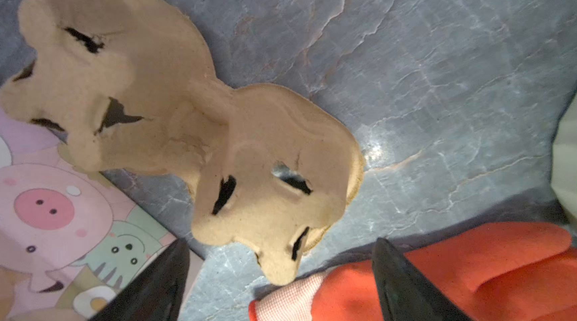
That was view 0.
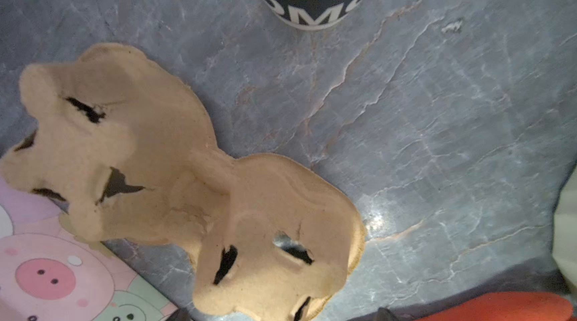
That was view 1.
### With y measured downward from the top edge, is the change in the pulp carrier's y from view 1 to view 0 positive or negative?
Negative

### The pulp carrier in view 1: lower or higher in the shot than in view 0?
Lower

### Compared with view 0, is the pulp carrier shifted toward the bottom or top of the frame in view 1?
Bottom

